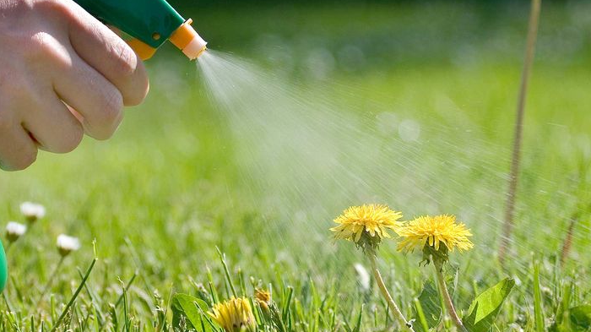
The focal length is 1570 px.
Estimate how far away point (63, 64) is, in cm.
73.2
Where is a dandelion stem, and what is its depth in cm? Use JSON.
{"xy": [521, 106], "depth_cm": 85.8}
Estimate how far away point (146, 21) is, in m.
0.77
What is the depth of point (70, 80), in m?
0.73
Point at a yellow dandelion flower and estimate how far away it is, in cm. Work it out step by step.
Pixel: (435, 236)
Endpoints: (398, 236), (472, 234)
Apparent size = sqrt((472 - 398)**2 + (236 - 234)**2) = 74 px
Real size ~ 3.4 cm
Depth = focal length * real size / apparent size = 1570 * 3.4 / 74 = 72.1 cm
